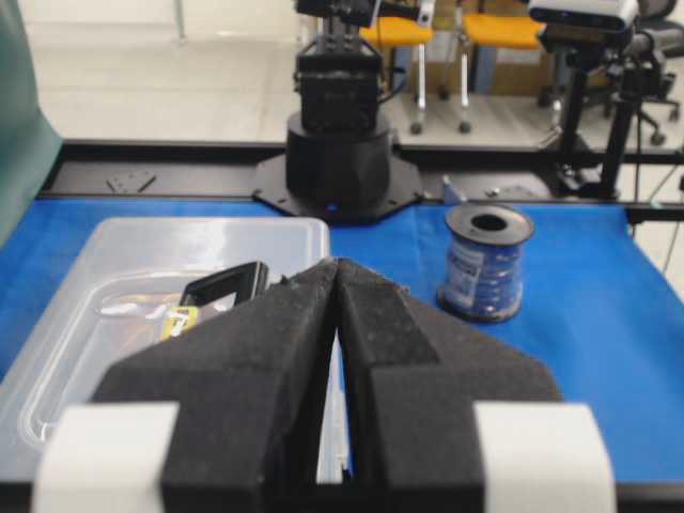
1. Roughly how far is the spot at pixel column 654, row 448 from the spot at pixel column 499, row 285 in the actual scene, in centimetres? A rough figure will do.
Straight line: 6 centimetres.
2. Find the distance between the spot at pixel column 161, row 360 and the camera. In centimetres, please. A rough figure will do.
Roughly 7 centimetres from the viewpoint.
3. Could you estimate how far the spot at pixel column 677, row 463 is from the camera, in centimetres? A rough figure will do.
Its depth is about 9 centimetres.
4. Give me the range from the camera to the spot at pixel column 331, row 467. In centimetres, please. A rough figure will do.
41 centimetres from the camera.
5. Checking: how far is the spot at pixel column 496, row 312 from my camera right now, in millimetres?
Roughly 145 millimetres.
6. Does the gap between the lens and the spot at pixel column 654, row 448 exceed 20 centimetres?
no
